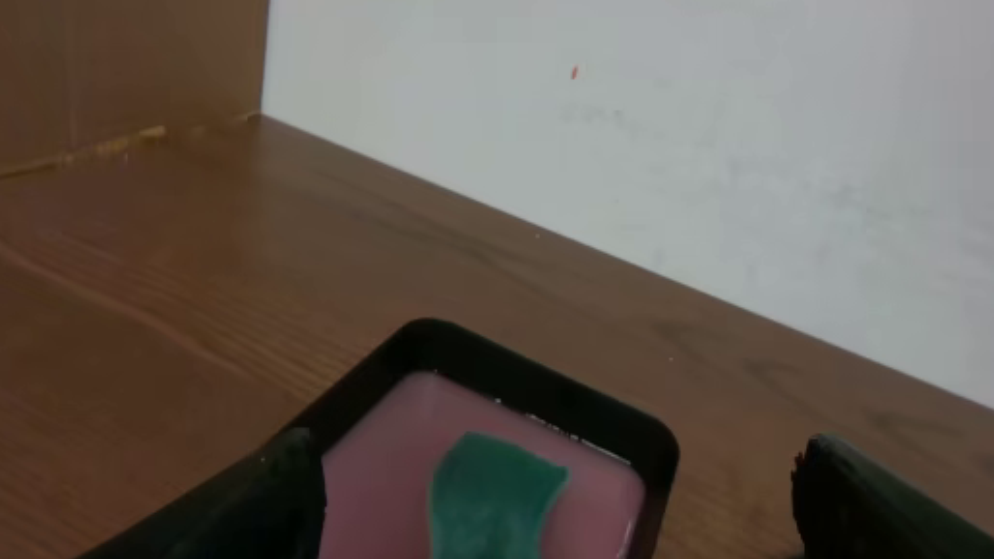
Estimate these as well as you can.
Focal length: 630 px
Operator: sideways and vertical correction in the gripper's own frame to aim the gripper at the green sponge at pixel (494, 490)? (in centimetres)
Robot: left 3.4, then down 18.0
